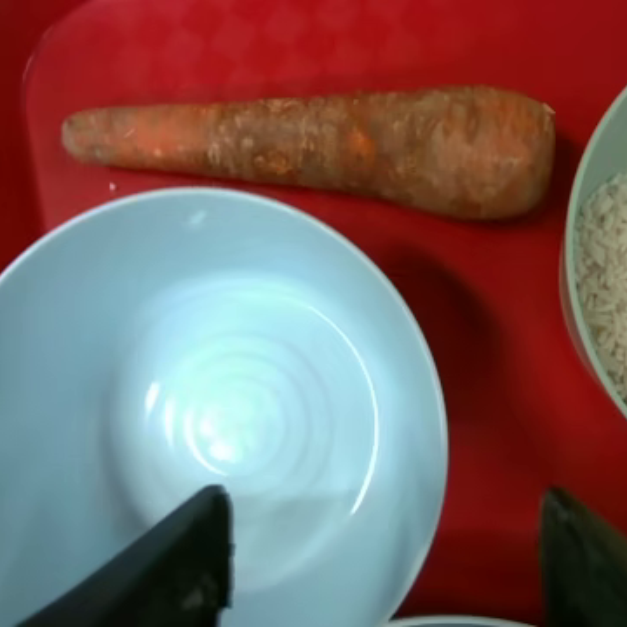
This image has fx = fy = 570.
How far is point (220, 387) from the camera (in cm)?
17.5
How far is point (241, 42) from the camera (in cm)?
18.5
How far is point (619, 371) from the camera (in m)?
0.154
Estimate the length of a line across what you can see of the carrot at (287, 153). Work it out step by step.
Physical span ≈ 14.3 cm
Edge pixels: (70, 153), (552, 153)
Span in pixels = 552 - 70 = 482 px
